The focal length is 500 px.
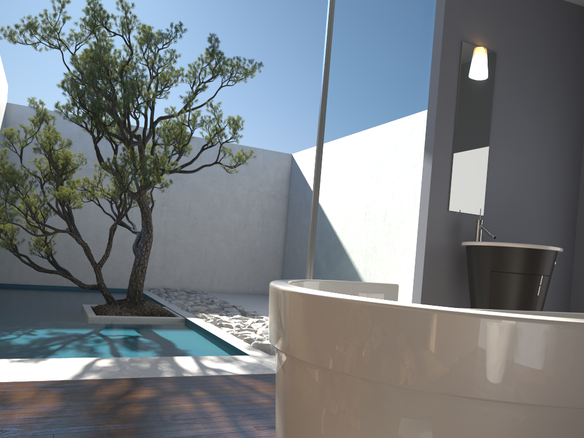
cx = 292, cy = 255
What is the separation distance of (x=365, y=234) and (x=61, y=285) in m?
6.20

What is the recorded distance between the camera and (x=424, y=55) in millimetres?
3771

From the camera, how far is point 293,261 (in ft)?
30.8

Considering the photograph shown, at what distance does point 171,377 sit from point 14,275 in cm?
601

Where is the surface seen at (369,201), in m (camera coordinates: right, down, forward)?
(0.56, -0.39, 3.60)

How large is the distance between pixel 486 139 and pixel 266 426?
2.84 m

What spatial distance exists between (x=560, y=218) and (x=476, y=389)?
162 inches

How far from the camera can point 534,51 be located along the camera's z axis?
412cm

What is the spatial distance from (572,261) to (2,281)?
25.1 ft

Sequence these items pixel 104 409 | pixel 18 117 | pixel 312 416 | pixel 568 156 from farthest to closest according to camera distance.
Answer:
pixel 18 117
pixel 568 156
pixel 104 409
pixel 312 416

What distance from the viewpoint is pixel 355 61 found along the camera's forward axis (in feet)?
11.5

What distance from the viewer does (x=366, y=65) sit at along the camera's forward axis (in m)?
3.55

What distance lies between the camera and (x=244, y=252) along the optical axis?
9442mm

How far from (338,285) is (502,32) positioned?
3.39 meters

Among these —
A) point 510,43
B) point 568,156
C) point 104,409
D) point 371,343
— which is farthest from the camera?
point 568,156

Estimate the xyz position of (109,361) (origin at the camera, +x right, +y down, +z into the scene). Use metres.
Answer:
(-1.19, 0.69, 3.29)

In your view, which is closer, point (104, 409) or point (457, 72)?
point (104, 409)

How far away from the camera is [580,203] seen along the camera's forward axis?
441 cm

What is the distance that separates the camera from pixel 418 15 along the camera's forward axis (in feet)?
12.3

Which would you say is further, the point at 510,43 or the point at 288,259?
the point at 288,259

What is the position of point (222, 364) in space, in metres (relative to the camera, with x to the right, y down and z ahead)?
(-0.47, 0.75, 3.45)

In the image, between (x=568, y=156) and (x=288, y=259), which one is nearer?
(x=568, y=156)

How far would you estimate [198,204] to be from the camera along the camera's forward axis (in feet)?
29.6
